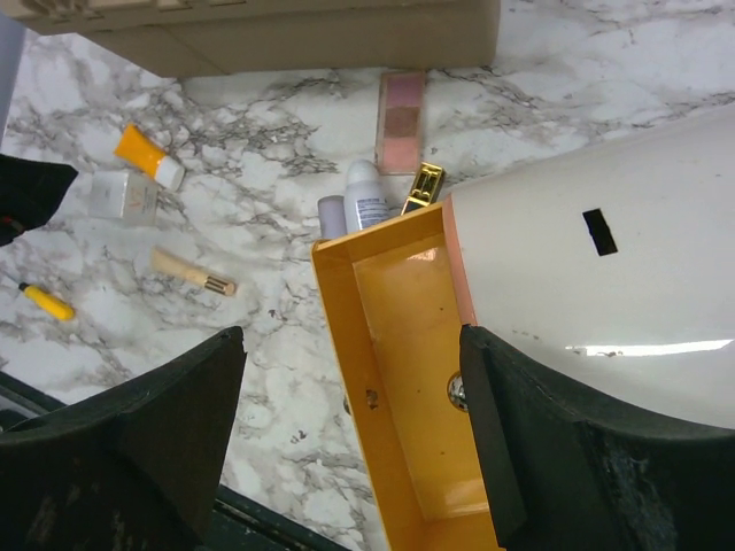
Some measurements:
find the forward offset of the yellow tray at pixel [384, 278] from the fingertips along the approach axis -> Approximately 14.9 centimeters.
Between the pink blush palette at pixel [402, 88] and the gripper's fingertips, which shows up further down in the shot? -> The gripper's fingertips.
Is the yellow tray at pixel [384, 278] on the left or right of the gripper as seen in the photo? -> Right.
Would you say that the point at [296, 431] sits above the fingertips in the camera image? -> No.
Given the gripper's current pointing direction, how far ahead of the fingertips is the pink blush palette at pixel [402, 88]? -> Approximately 36.2 centimeters.
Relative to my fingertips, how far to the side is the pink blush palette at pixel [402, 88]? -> 4.0 centimeters to the right.
